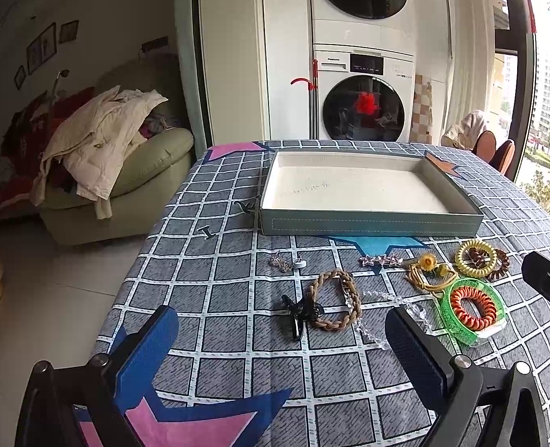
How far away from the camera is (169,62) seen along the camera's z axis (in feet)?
3.760

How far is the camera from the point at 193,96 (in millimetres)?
1048

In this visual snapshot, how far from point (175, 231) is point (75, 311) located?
1035mm

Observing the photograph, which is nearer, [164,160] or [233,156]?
[233,156]

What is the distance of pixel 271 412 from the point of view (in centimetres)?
12.9

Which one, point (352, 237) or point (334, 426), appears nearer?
point (334, 426)

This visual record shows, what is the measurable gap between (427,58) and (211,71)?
1.336 metres

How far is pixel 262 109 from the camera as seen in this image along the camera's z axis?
1.080 metres

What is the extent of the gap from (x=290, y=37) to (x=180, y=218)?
128.8cm

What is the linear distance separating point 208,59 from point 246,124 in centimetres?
38.0

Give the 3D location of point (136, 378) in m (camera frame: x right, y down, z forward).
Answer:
(-0.048, 0.052, 0.063)

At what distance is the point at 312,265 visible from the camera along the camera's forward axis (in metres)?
0.244

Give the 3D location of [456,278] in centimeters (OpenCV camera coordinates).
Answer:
(17.9, 5.1, 19.2)

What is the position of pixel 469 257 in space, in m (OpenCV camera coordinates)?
(0.232, 0.038, 0.228)

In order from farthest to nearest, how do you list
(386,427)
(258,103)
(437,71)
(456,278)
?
(437,71) > (258,103) > (456,278) > (386,427)

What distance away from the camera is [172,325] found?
10.0 cm

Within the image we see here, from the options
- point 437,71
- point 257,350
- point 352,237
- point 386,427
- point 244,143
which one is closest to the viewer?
point 386,427

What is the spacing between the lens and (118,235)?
41.24 inches

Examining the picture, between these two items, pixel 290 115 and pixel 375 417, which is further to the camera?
pixel 290 115

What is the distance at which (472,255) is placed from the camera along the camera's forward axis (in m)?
0.222

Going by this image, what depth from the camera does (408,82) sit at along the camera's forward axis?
1121mm

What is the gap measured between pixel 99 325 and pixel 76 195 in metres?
0.575

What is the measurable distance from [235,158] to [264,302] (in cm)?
38.3
